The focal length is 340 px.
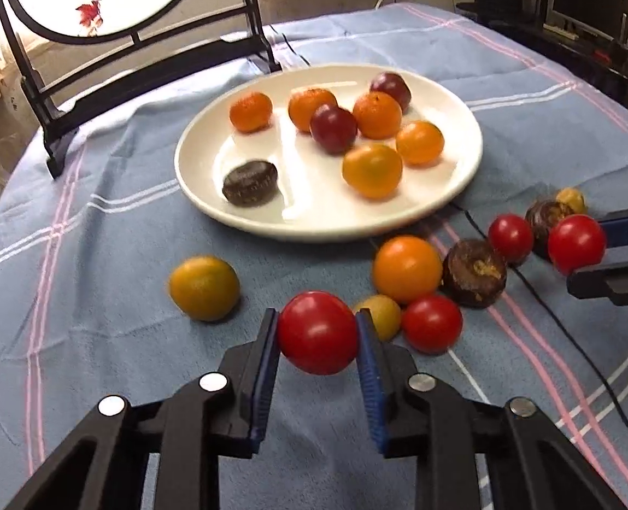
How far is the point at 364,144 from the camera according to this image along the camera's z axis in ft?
0.913

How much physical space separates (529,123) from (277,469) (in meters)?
0.382

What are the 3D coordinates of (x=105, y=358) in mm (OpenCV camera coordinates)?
(-134, 68, 179)

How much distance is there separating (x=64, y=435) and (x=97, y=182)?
249 millimetres

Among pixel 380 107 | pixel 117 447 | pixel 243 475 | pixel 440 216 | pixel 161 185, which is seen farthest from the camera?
pixel 161 185

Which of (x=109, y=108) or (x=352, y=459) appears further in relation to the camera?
(x=109, y=108)

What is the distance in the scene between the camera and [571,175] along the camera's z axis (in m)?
0.234

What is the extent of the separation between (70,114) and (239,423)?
512 mm

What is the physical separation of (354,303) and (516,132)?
0.254 m

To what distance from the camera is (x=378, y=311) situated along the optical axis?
16.5 cm

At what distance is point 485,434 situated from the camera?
6.4 centimetres

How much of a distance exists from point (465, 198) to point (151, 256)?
24.1cm

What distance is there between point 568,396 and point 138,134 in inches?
18.89

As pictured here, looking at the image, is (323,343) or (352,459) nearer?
(323,343)

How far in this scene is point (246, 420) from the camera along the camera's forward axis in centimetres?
7.1

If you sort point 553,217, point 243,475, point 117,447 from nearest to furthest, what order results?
1. point 117,447
2. point 243,475
3. point 553,217

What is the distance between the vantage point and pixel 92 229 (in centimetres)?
24.9

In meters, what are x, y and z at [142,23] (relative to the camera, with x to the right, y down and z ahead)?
(-0.233, -0.307, 0.329)

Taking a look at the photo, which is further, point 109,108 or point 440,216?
point 109,108

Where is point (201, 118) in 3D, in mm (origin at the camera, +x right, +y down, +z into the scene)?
(-109, -130, 291)

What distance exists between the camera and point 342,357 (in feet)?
0.357

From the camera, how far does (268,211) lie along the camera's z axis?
9.37 inches

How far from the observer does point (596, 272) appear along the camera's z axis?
0.356 feet
